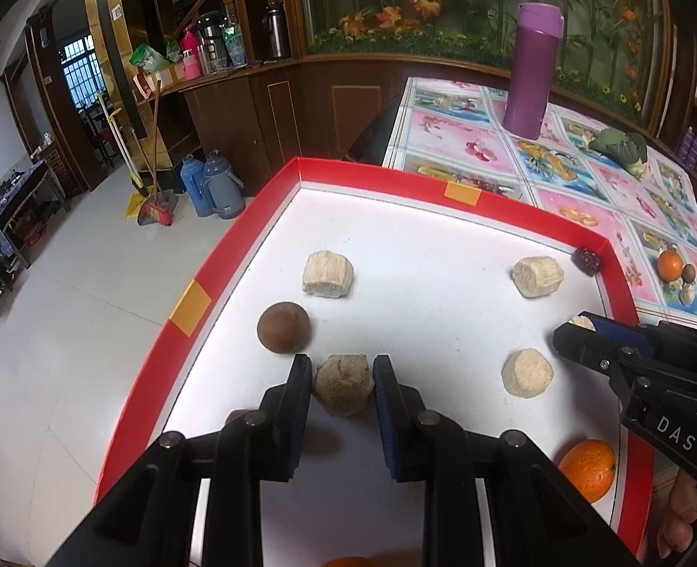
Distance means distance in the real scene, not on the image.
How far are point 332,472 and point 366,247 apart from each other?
5.11 inches

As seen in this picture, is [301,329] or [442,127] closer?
[301,329]

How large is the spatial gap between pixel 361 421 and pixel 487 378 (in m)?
0.066

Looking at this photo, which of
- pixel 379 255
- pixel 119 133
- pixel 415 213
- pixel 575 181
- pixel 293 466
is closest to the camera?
pixel 293 466

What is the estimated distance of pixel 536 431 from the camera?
0.355 ft

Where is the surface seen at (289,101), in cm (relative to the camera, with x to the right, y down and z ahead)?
(-27.7, -86.8, 116.8)

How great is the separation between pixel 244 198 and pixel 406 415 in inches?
66.31

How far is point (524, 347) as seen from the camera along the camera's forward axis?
13.7 centimetres

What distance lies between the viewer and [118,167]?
7.835ft

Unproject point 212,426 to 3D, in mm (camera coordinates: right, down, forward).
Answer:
(-64, 67, 114)

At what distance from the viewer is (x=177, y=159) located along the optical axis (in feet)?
5.152

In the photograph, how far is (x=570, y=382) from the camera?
0.122 meters

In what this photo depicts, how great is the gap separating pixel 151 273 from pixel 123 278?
0.776 feet

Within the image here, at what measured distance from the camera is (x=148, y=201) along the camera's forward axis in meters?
1.543

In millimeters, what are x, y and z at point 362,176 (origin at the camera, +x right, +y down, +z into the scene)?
(10, -78, 203)

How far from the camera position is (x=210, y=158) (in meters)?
1.246

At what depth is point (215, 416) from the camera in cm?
11.7

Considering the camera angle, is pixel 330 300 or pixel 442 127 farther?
pixel 442 127

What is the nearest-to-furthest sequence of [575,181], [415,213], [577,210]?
[415,213]
[577,210]
[575,181]

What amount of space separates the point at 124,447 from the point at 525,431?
0.621 ft

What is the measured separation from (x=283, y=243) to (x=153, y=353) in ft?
0.350

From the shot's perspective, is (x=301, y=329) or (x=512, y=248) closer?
(x=301, y=329)

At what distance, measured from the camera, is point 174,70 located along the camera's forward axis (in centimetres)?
108.5
